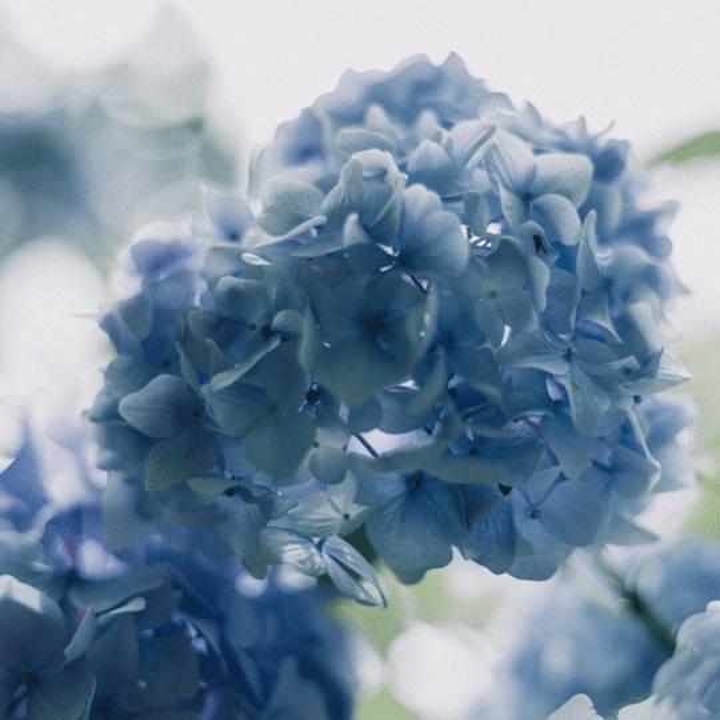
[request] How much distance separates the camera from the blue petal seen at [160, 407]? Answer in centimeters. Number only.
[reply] 48.9
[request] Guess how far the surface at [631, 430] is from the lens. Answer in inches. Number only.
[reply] 19.7
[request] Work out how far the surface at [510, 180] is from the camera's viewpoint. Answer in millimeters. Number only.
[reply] 496
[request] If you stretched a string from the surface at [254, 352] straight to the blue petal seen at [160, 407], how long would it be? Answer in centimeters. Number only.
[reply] 3.1
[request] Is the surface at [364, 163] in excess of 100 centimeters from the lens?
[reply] No.
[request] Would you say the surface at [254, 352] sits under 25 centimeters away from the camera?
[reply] No.
